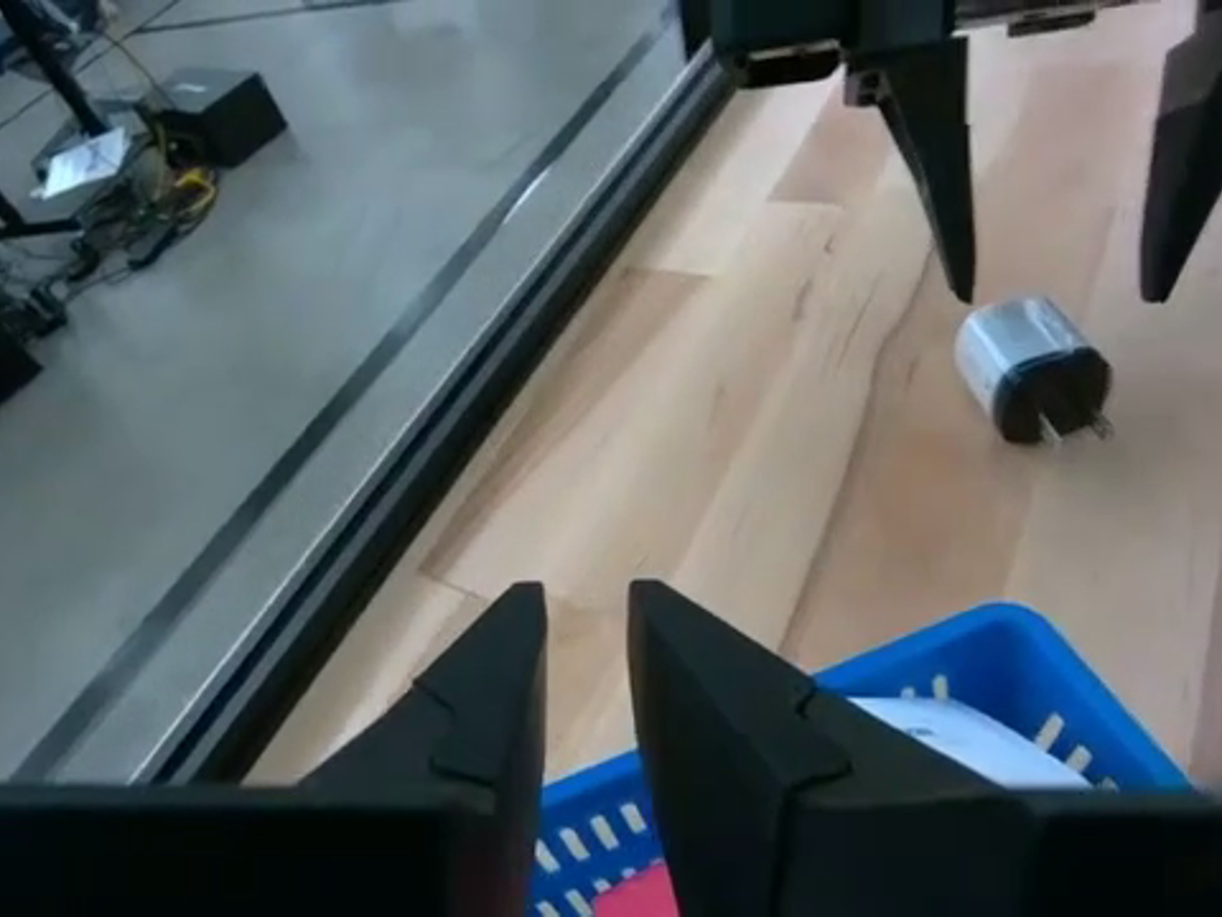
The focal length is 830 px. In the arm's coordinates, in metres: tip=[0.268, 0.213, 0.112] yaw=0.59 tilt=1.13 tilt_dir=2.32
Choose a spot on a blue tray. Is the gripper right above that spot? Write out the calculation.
Blue tray: pixel (968, 676)
Where the gripper would land: (732, 886)
Gap right in the picture ≈ 0.056 m
Gap up in the picture ≈ 0.018 m
Picture right, in the arm's axes = (cos(yaw), sin(yaw)) = (cos(0.59), sin(0.59)) = (0.831, 0.556)
Picture up, in the arm's axes = (-sin(yaw), cos(yaw)) = (-0.556, 0.831)
Move = gap right × picture right + gap up × picture up = 0.056 × (0.831, 0.556) + 0.018 × (-0.556, 0.831) = (0.037, 0.046) m
Goal = tip + move = (0.268, 0.213) + (0.037, 0.046) = (0.305, 0.259) m
Distance to move = √(0.037² + 0.046²) = 0.059 m
Lined up (within 0.02 m)? 0.059 ≥ 0.02, so no
